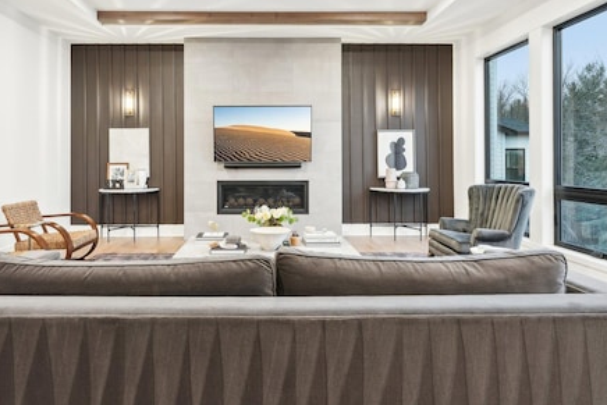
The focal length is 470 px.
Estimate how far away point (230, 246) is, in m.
3.908
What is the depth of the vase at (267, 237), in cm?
370.7
